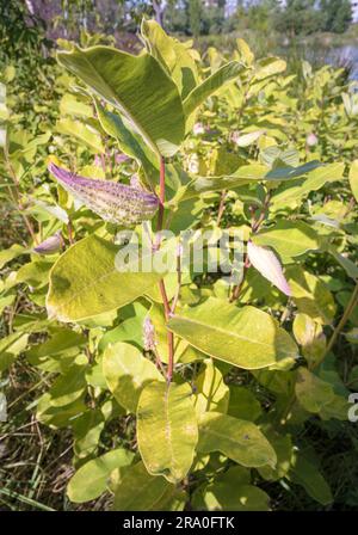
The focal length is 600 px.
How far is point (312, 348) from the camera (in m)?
0.844
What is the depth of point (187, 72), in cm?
57.9
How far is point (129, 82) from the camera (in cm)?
45.2
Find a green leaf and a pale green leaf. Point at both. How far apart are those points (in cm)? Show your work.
Green leaf: at (236, 179), depth ≈ 49.5 cm
Pale green leaf: at (234, 333), depth ≈ 58.3 cm
Offset across the image ≈ 13.6 cm
Depth offset = 58.3 - 49.5 = 8.8 cm
Distance = sqrt(offset across the image^2 + depth offset^2) = sqrt(13.6^2 + 8.8^2) = 16.2 cm
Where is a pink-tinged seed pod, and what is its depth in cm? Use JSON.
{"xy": [109, 197], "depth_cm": 50.3}
